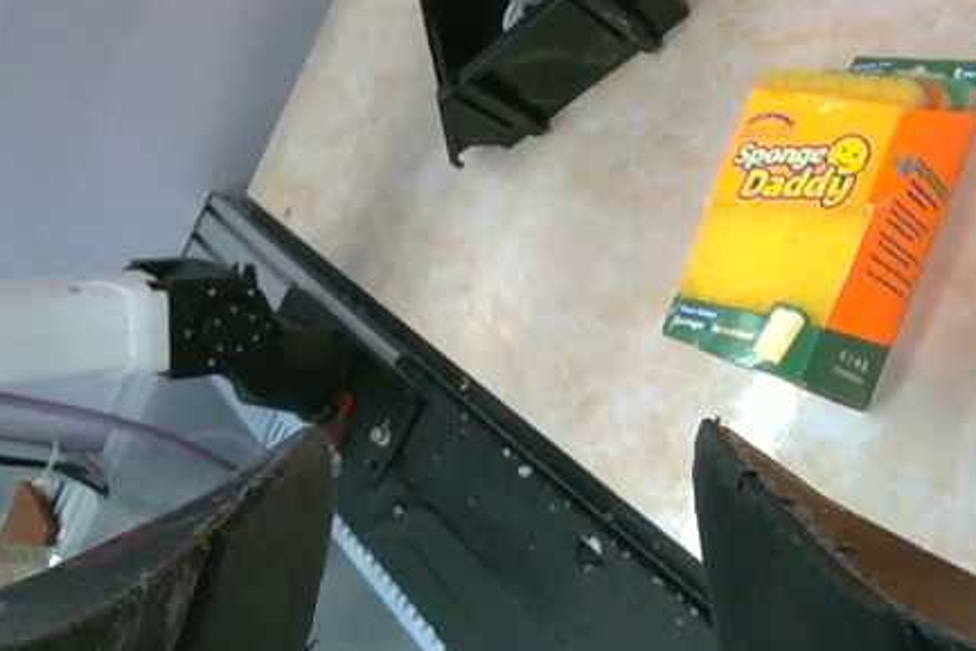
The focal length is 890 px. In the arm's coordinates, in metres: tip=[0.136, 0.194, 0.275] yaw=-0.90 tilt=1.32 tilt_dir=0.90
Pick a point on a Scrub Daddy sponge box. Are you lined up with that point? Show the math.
Scrub Daddy sponge box: at (823, 215)
Spot straight below the gripper: (972, 562)
Offset right in the image ≈ -0.015 m
Offset up in the image ≈ 0.127 m
Image right, in the arm's axes = (cos(yaw), sin(yaw)) = (cos(-0.90), sin(-0.90)) = (0.622, -0.783)
Image up, in the arm's axes = (-sin(yaw), cos(yaw)) = (0.783, 0.622)
Move = offset right * image right + offset up * image up = -0.015 * (0.622, -0.783) + 0.127 * (0.783, 0.622) = (0.090, 0.091) m
New position = tip + move = (0.136, 0.194) + (0.090, 0.091) = (0.226, 0.285) m
Distance to move = sqrt(0.090^2 + 0.091^2) = 0.128 m
Lined up (within 0.02 m)? 0.128 >= 0.02, so no
